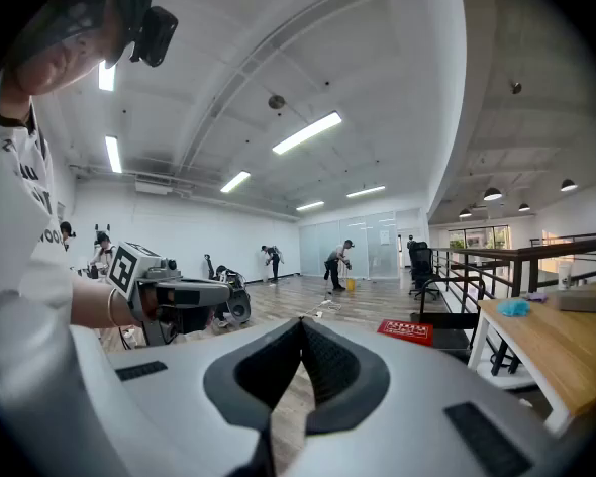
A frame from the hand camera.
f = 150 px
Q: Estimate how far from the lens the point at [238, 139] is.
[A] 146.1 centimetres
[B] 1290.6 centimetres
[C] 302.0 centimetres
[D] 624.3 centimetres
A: C
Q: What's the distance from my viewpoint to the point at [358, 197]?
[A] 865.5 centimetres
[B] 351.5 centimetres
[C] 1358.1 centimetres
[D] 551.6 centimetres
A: D
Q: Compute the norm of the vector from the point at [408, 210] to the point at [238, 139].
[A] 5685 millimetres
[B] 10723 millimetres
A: A
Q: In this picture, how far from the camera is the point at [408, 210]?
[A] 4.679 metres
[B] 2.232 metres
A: A
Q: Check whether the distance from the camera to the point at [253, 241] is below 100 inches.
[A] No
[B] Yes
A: A
